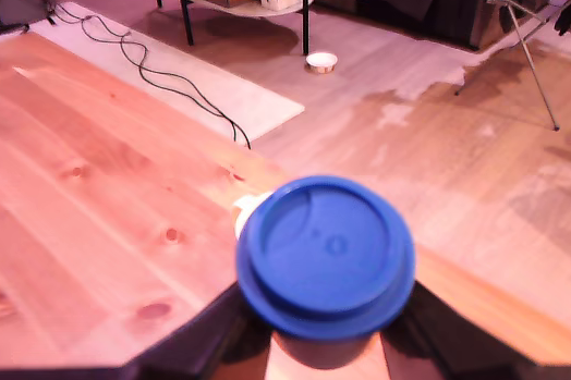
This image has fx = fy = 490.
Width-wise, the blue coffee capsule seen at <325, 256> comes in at 0.03 m.
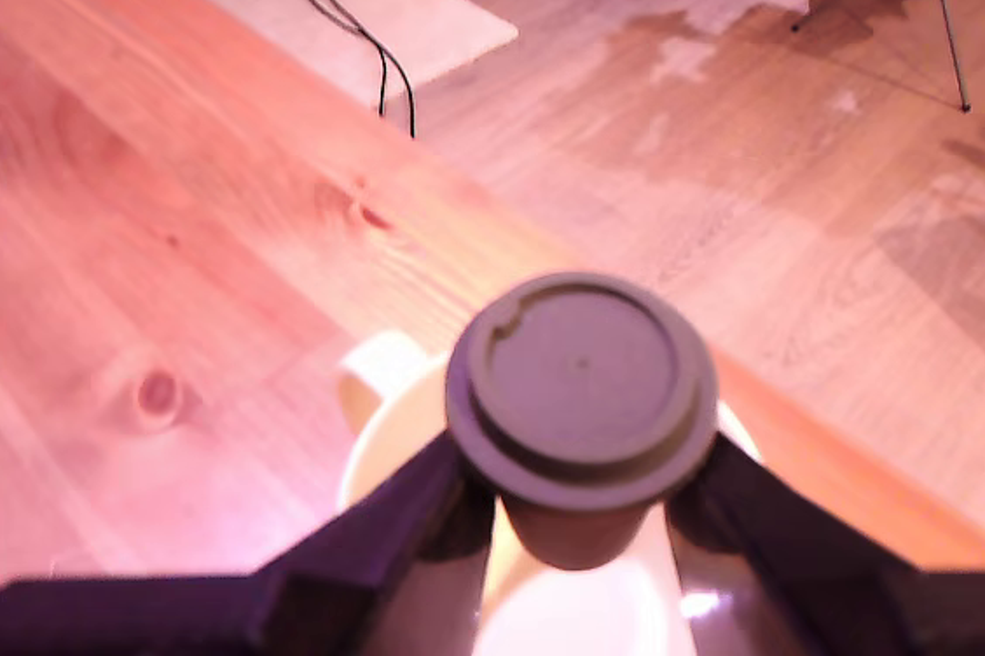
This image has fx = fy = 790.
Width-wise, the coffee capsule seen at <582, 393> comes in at 0.04 m.
